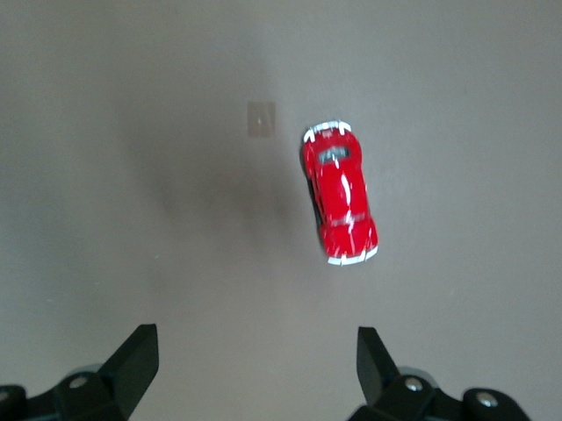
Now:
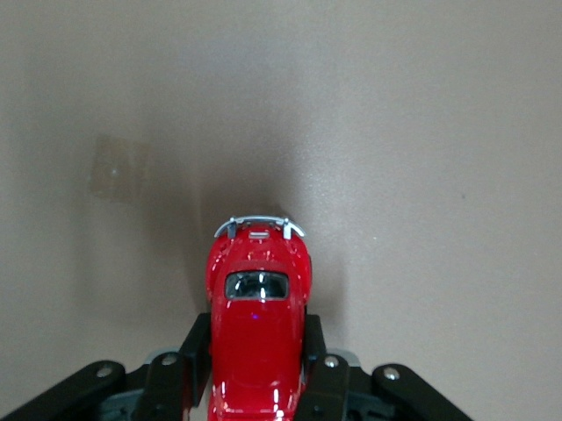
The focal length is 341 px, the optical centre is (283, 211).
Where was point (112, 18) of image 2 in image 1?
[244, 37]
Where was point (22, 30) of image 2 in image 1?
[202, 55]
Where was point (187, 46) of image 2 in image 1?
[285, 42]
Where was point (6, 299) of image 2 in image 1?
[216, 200]
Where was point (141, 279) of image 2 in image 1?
[282, 178]
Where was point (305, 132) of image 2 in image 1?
[359, 76]
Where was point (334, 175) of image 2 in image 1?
[380, 98]
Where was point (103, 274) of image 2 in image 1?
[262, 179]
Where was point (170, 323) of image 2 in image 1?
[302, 200]
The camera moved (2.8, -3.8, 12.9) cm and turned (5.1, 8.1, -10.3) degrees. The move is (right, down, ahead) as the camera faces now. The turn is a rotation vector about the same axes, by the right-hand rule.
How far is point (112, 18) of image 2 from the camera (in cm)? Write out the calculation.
In image 1: (244, 37)
Lens distortion: small
Corrected for the turn = (244, 37) rotated by (-5.1, -8.1, 10.3) degrees = (226, 62)
Shift in x = 226 - 112 = 114 px
Pixels from centre = 226 - 283 = -57 px
Depth = (focal length * move right - pixels from centre * move ahead) / shift = (341 * 2.8 - (-57) * 12.9) / 114 = (954.8 - (-735.3)) / 114 = 1690.1 / 114 = 14.8 cm
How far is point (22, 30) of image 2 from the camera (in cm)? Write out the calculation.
In image 1: (202, 55)
Lens distortion: small
Corrected for the turn = (202, 55) rotated by (-5.1, -8.1, 10.3) degrees = (181, 69)
Shift in x = 181 - 22 = 159 px
Pixels from centre = 181 - 283 = -102 px
Depth = (focal length * move right - pixels from centre * move ahead) / shift = (341 * 2.8 - (-102) * 12.9) / 159 = (954.8 - (-1315.8)) / 159 = 2270.6 / 159 = 14.3 cm
